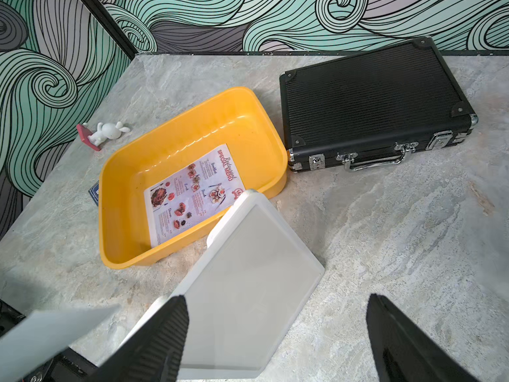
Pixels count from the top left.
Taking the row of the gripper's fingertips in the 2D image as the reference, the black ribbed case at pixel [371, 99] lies above it.
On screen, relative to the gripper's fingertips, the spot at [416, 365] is lower.
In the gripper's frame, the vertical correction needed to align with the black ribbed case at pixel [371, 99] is 3.6 cm up.
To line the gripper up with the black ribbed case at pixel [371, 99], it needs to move 17.1 cm right.
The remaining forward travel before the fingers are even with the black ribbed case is 34.8 cm.
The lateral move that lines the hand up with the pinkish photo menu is 16.2 cm left.
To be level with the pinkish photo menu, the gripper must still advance 34.2 cm.
